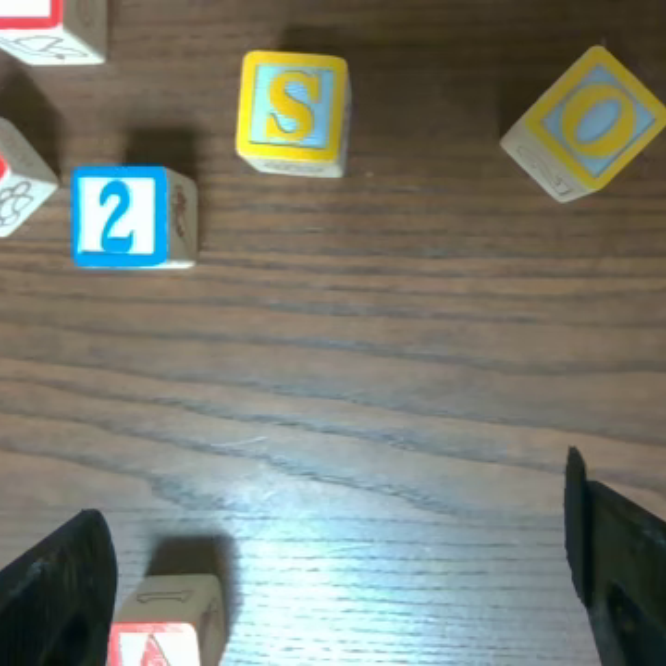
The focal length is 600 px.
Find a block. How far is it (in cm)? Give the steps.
Position in the image: (598, 117)
Edge pixels: (547, 90), (624, 167)
Span in pixels = √((624 − 547)² + (167 − 90)²) = 109 px
Physical span ≈ 3.0 cm
Distance from the camera = focal length × physical span ÷ span in pixels = 600 × 3.0 ÷ 109 = 16.5 cm
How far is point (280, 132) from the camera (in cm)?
17.3
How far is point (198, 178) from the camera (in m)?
0.21
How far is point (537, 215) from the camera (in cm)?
19.7
